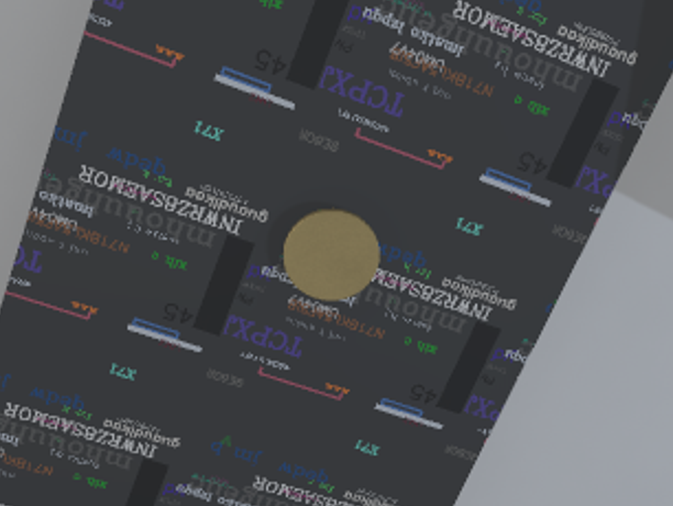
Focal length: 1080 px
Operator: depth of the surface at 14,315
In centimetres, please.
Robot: Close to 26 cm.
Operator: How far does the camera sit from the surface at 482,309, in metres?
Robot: Approximately 0.26 m.
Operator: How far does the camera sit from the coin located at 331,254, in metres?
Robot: Approximately 0.25 m.
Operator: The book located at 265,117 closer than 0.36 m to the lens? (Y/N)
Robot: Y.
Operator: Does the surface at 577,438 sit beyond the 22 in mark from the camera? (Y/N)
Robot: N.
